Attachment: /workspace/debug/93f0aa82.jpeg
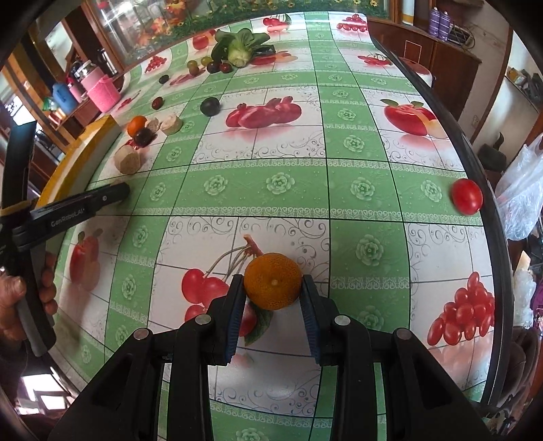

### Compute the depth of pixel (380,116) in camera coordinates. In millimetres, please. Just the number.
185

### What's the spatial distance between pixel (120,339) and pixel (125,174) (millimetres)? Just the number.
200

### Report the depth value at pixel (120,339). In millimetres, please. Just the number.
130

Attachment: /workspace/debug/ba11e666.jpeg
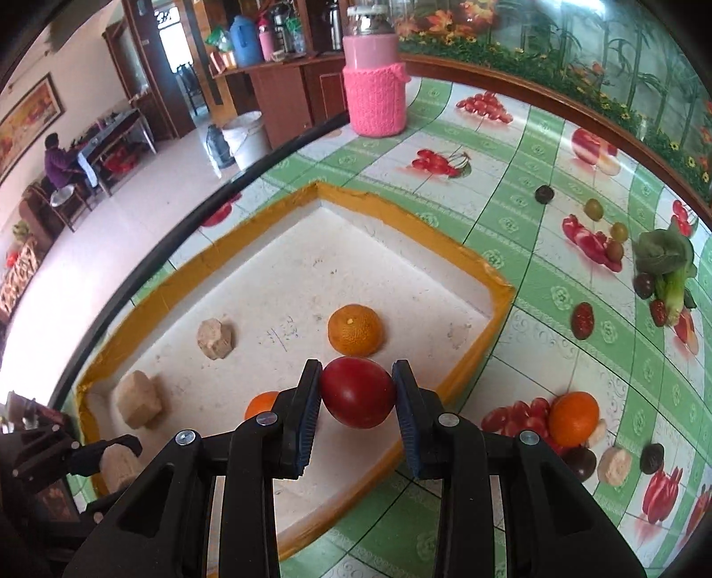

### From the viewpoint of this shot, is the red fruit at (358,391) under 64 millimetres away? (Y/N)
N

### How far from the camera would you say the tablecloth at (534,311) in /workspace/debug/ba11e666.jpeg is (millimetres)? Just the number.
173

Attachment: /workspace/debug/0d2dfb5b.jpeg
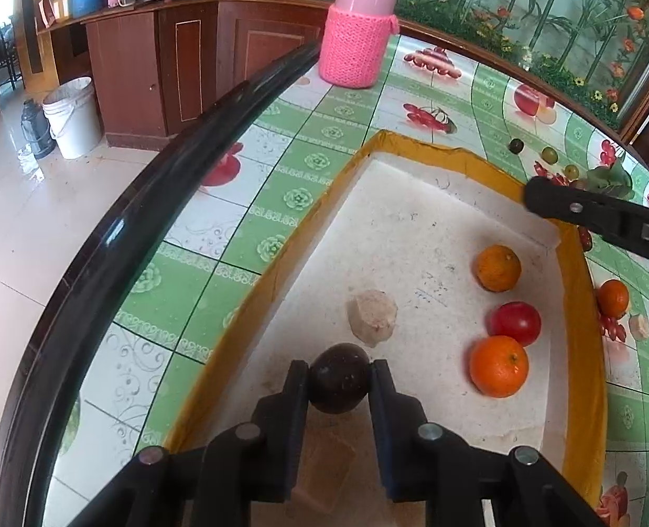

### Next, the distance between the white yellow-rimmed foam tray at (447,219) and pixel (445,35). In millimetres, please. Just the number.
1074

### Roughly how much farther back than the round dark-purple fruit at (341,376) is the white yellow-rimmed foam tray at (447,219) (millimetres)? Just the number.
124

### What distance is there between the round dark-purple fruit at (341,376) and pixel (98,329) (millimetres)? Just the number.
131

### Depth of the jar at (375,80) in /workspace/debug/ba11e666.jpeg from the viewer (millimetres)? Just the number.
243

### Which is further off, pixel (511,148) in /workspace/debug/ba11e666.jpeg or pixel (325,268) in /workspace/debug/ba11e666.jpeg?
pixel (511,148) in /workspace/debug/ba11e666.jpeg

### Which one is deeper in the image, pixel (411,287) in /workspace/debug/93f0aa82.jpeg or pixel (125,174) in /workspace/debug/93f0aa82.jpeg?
pixel (125,174) in /workspace/debug/93f0aa82.jpeg

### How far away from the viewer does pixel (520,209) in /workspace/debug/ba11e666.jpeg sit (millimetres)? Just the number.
229

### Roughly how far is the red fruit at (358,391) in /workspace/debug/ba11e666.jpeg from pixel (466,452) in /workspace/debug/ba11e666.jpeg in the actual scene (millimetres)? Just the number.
49

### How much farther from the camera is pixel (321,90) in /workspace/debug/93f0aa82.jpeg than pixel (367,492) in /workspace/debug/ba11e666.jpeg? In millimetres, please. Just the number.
126

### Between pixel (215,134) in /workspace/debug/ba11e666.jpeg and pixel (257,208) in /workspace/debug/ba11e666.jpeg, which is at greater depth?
pixel (215,134) in /workspace/debug/ba11e666.jpeg

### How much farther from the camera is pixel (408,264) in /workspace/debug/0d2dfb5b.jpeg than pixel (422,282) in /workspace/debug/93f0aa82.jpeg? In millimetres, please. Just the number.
90

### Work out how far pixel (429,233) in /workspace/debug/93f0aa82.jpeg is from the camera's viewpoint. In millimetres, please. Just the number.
125

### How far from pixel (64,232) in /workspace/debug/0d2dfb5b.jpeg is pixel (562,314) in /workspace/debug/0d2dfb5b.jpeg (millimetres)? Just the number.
1517

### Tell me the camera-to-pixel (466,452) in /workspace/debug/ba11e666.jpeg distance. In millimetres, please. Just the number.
61

